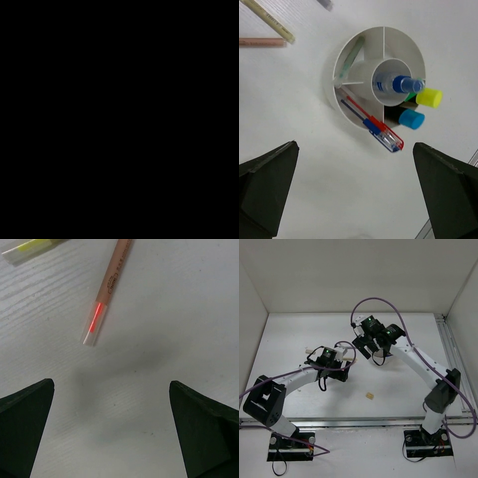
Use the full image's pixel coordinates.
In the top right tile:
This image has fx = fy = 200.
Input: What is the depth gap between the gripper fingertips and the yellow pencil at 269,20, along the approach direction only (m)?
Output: About 0.213 metres.
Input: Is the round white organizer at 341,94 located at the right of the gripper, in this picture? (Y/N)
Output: N.
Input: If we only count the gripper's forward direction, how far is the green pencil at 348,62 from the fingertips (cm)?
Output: About 16.9 centimetres.
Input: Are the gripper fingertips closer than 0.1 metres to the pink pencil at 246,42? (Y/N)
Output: N.
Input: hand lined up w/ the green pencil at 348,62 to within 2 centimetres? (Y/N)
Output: N.
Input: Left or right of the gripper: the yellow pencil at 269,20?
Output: Left.
